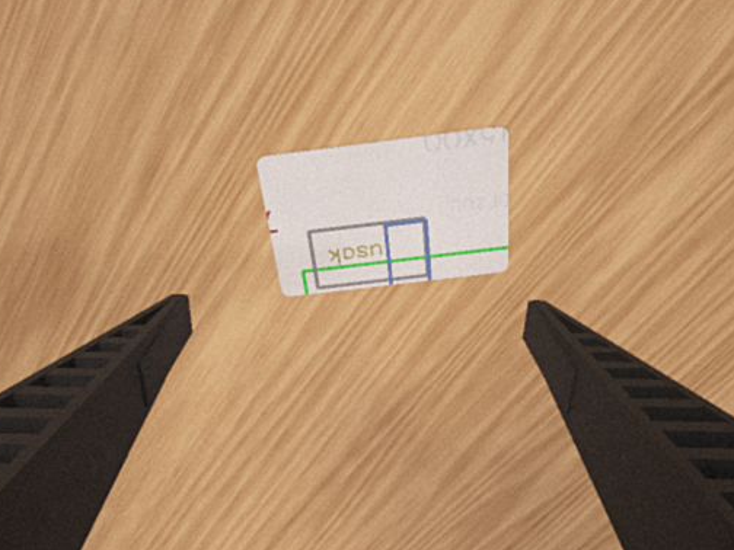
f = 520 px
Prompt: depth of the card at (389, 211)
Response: 187mm from the camera.

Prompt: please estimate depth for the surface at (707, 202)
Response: It's about 191mm away.

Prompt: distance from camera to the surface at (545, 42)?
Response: The depth is 166mm.

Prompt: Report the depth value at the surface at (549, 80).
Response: About 171mm.

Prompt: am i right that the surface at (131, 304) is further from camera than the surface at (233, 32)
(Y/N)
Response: Y.

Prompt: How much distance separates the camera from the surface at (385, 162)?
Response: The camera is 179mm from the surface at (385, 162).

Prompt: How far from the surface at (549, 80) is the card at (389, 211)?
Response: They're about 67mm apart.

